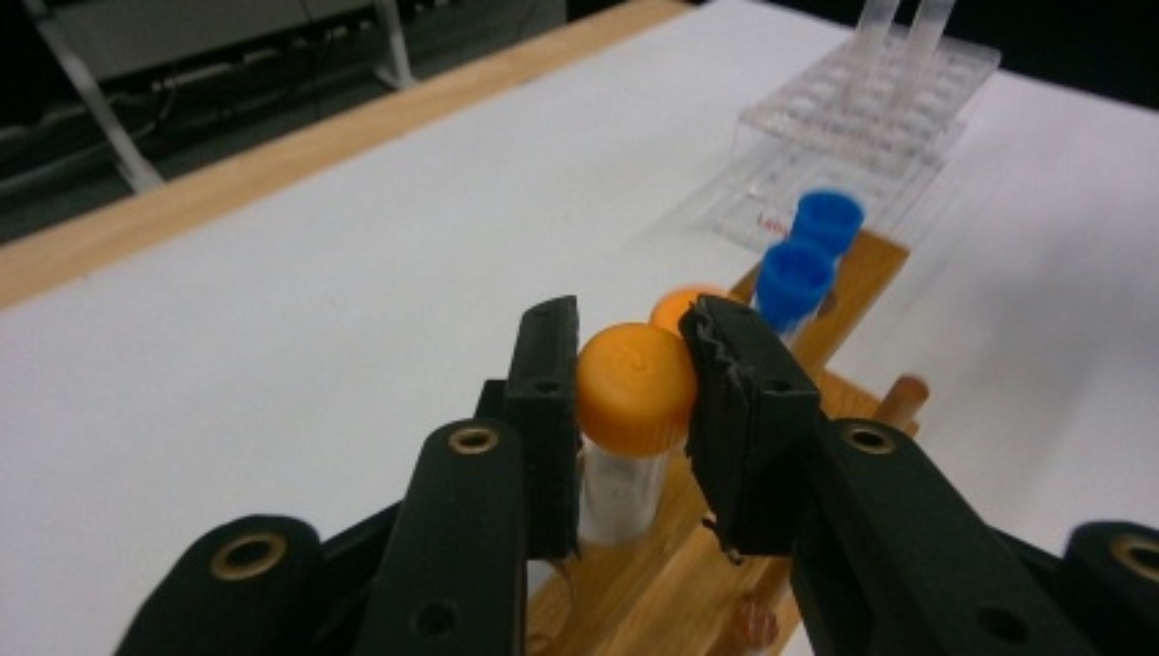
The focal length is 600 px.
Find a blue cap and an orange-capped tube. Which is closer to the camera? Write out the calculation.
Blue cap: at (832, 214), depth: about 15.0 cm
Orange-capped tube: at (632, 370), depth: about 8.6 cm
Compare the depths: 8.6 < 15.0
Answer: orange-capped tube
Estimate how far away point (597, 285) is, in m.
0.31
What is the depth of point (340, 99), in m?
1.75
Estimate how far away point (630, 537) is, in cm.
12.6
